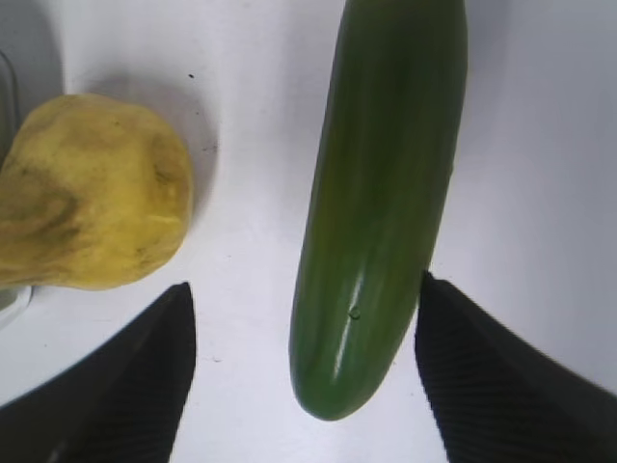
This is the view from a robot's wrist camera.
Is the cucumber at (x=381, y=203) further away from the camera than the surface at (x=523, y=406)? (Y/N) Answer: Y
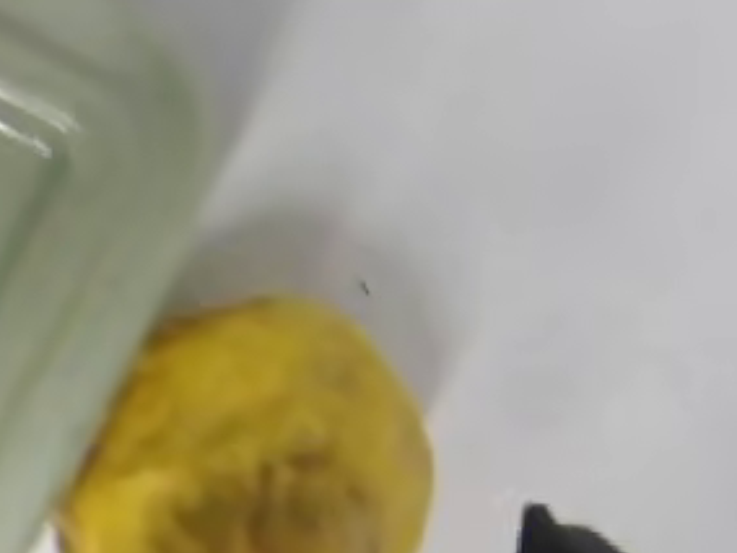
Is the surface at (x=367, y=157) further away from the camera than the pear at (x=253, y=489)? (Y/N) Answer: Y
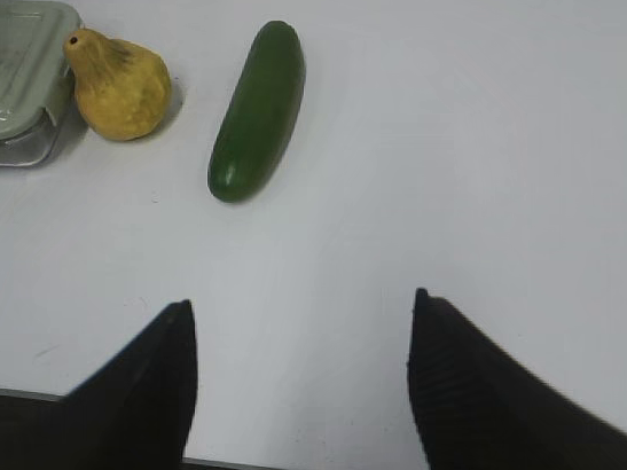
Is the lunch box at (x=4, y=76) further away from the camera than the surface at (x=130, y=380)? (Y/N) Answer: Y
